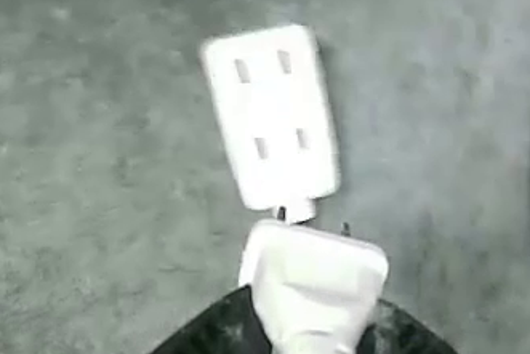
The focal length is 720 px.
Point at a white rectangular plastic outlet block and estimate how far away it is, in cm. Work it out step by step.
Pixel: (271, 119)
Edge pixels: (221, 138), (330, 111)
Span in pixels = √((330 - 221)² + (138 - 111)²) = 112 px
True span ≈ 3.2 cm
Distance = focal length · true span / span in pixels = 720 · 3.2 / 112 = 20.6 cm
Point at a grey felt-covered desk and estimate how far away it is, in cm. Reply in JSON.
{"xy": [23, 143], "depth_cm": 20.6}
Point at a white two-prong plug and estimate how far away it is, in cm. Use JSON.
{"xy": [309, 301], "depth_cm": 11.5}
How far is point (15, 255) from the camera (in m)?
0.21
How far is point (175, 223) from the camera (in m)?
0.22
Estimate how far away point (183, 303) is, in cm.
23.0
